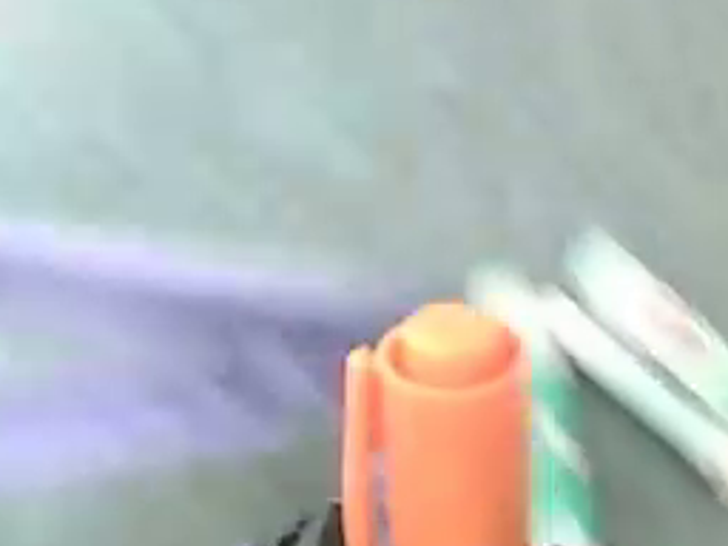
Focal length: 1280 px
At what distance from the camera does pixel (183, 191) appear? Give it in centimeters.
41.9 centimeters.
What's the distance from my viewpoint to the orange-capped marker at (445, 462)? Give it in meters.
Roughly 0.114 meters from the viewpoint.
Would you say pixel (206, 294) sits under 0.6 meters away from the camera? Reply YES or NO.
YES
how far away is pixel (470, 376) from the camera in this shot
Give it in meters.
Looks like 0.113 meters.
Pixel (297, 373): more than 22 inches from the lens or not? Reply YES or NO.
NO
